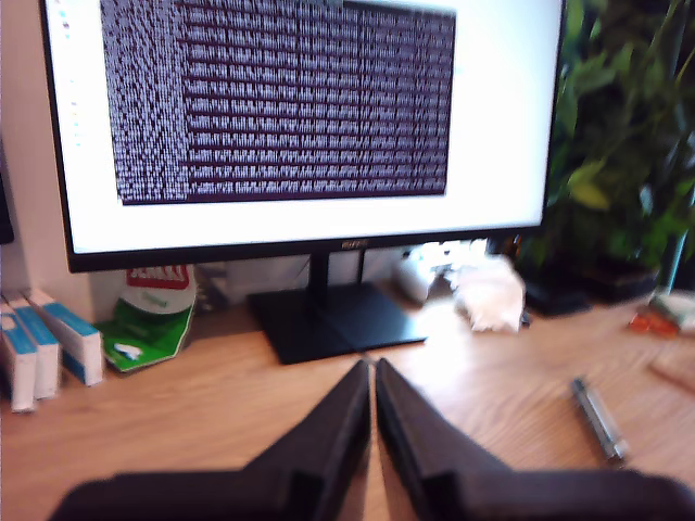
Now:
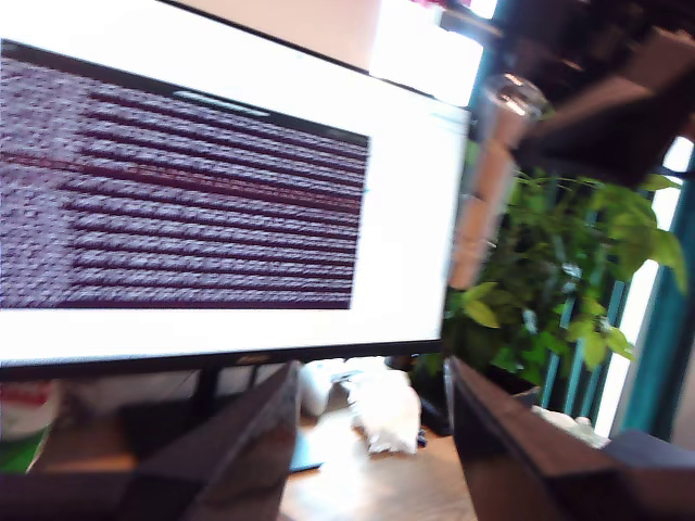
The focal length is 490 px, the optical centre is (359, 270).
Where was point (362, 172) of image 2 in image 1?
[448, 51]
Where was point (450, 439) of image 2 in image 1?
[554, 321]
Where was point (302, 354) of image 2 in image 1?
[401, 239]
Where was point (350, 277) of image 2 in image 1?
[443, 162]
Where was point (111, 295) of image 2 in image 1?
[227, 189]
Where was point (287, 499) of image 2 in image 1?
[395, 366]
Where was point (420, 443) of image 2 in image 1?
[524, 323]
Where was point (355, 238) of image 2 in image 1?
[446, 122]
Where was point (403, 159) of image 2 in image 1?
[494, 29]
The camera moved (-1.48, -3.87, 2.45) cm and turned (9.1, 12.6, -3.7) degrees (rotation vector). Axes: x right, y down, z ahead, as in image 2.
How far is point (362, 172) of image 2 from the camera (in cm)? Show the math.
Same point in image 1: (448, 51)
Lens distortion: small
With the camera's turn undone = (448, 51) rotated by (-9.1, -12.6, 3.7) degrees = (348, 144)
Shift in y = 144 - 172 = -28 px
Pixels from centre = 144 - 270 = -126 px
Depth = (focal length * move down - pixels from centre * move ahead) / shift = (490 * (-3.87) - (-126) * 2.45) / (-28) = (-1896.3 - (-308.7)) / (-28) = -1587.6 / (-28) = 56.7 cm
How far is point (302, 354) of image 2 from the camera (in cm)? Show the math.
Same point in image 1: (401, 239)
Lens distortion: small
With the camera's turn undone = (401, 239) rotated by (-9.1, -12.6, 3.7) degrees = (292, 317)
Shift in y = 317 - 354 = -37 px
Pixels from centre = 317 - 270 = 47 px
Depth = (focal length * move down - pixels from centre * move ahead) / shift = (490 * (-3.87) - 47 * 2.45) / (-37) = (-1896.3 - 115.15) / (-37) = -2011.45 / (-37) = 54.4 cm
